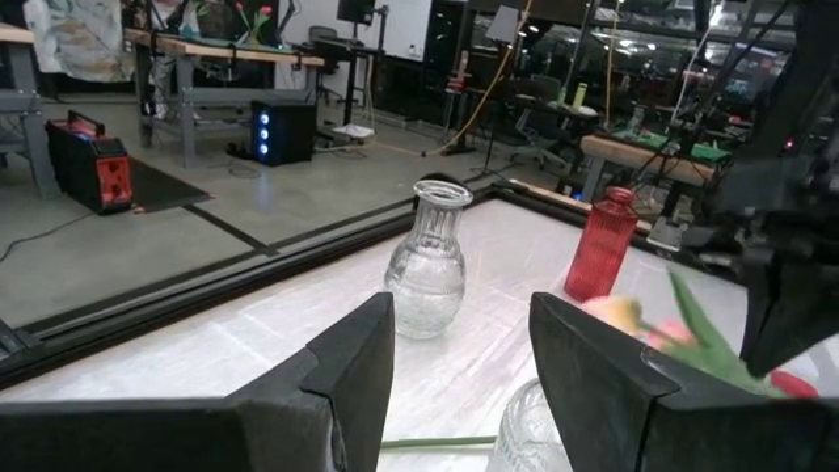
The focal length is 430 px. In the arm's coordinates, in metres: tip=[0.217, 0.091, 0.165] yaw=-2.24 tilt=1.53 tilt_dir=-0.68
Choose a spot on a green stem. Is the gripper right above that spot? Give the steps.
Green stem: at (479, 439)
Spot straight below the gripper: below the image
Gap right in the image ≈ 0.060 m
Gap up in the image ≈ 0.121 m
Image right, in the arm's axes = (cos(yaw), sin(yaw)) = (cos(-2.24), sin(-2.24)) = (-0.620, -0.784)
Image up, in the arm's axes = (-sin(yaw), cos(yaw)) = (0.784, -0.620)
Move = gap right × image right + gap up × image up = 0.060 × (-0.620, -0.784) + 0.121 × (0.784, -0.620) = (0.058, -0.122) m
New position = tip + move = (0.217, 0.091) + (0.058, -0.122) = (0.275, -0.031) m
Distance to move = √(0.058² + (-0.122)²) = 0.135 m
Lined up (within 0.02 m)? 0.135 ≥ 0.02, so no
